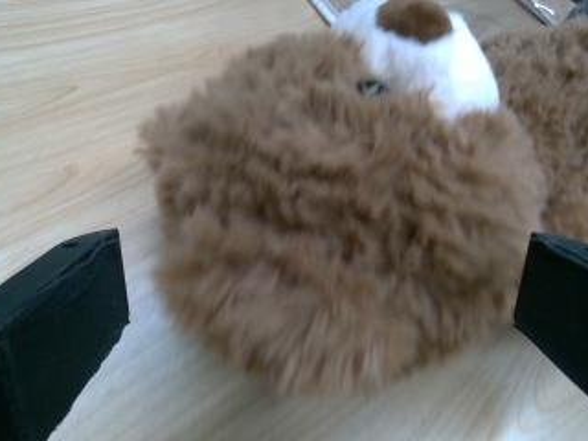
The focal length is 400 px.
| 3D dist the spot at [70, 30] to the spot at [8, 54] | 44 millimeters |
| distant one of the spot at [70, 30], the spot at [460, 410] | the spot at [70, 30] |
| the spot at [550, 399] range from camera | 187 millimeters |
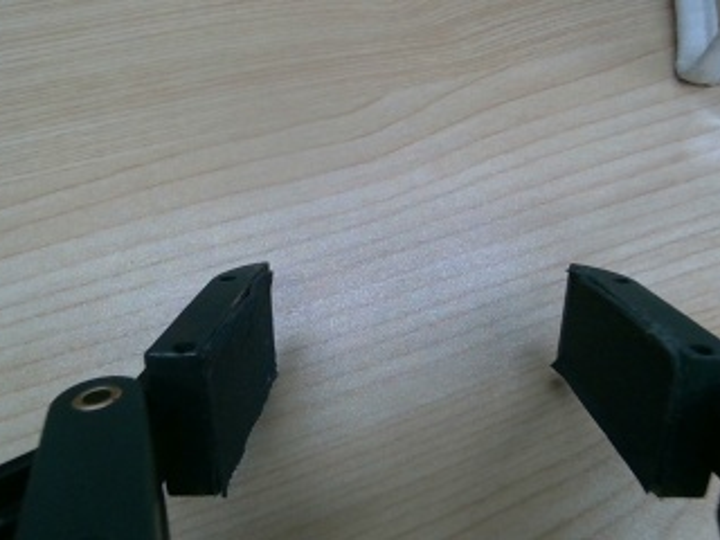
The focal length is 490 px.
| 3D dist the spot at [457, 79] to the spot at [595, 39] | 50 millimeters |
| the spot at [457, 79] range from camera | 149 millimeters |
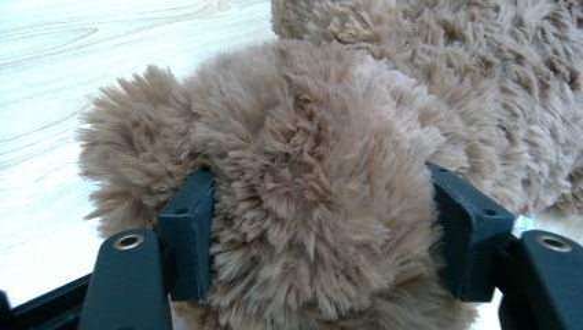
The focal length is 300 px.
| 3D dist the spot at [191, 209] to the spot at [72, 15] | 243 millimeters |
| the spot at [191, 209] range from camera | 69 millimeters |
